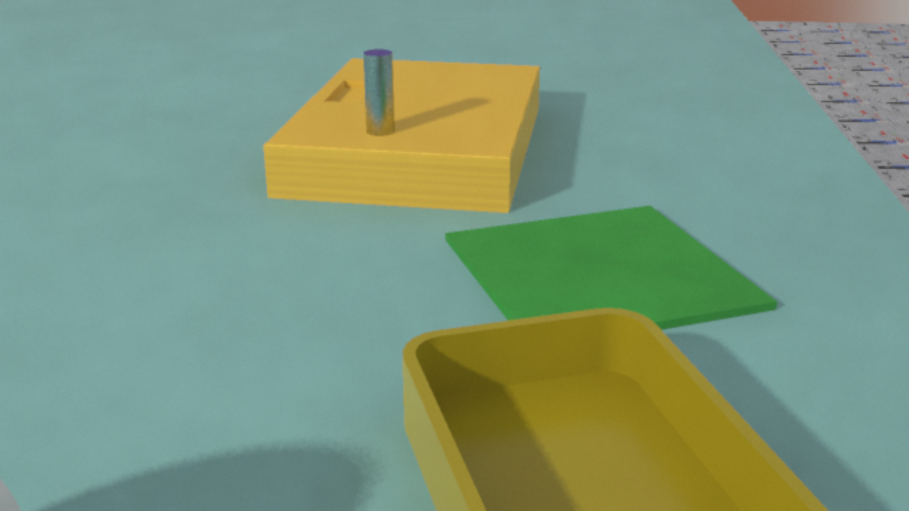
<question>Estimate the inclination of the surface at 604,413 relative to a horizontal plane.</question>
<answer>0 degrees</answer>
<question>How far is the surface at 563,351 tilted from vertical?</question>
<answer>0 degrees</answer>
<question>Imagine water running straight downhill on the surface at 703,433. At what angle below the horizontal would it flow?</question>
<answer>90 degrees</answer>
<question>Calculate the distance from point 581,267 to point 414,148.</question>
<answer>8 centimeters</answer>
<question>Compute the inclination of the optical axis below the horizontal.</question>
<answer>25 degrees</answer>
